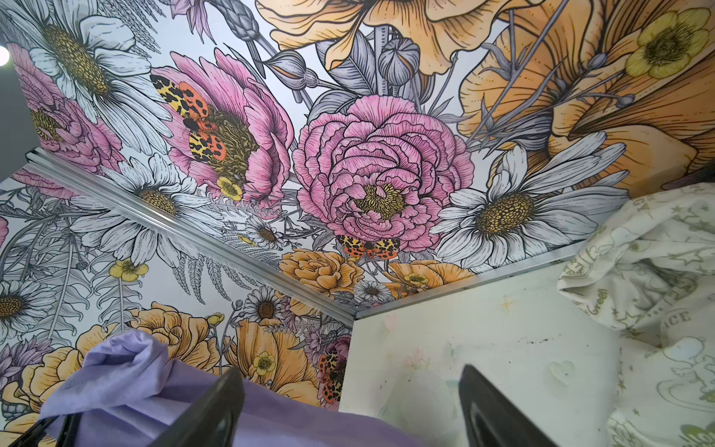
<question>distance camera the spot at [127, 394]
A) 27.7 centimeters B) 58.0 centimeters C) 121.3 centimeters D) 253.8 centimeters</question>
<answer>A) 27.7 centimeters</answer>
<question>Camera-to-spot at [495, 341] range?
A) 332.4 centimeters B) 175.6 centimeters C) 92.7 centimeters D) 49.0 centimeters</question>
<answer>D) 49.0 centimeters</answer>
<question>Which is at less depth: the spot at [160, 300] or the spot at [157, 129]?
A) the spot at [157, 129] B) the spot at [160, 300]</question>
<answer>A) the spot at [157, 129]</answer>
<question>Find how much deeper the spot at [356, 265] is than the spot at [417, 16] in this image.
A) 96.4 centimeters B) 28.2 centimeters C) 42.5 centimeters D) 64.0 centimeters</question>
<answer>C) 42.5 centimeters</answer>
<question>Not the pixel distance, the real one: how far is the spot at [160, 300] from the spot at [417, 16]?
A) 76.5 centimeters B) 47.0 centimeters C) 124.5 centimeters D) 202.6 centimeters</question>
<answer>A) 76.5 centimeters</answer>
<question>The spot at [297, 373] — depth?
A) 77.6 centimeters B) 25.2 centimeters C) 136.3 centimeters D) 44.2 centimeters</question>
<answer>A) 77.6 centimeters</answer>
